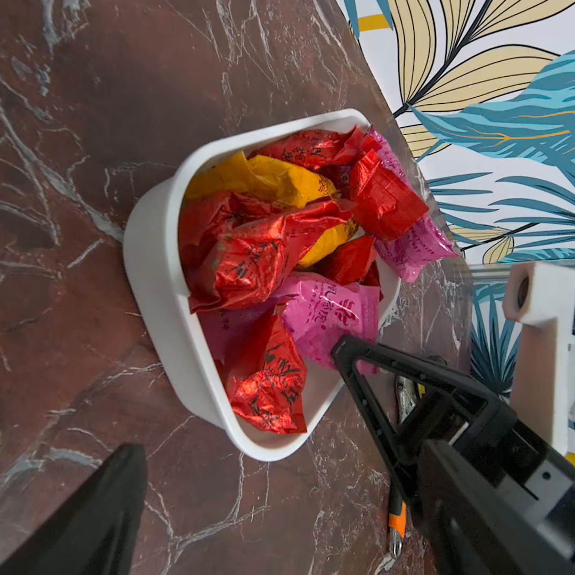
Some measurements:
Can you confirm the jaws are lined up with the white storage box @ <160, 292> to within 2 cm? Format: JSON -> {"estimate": false}
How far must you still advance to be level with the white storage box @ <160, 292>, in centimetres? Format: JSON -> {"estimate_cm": 7.3}
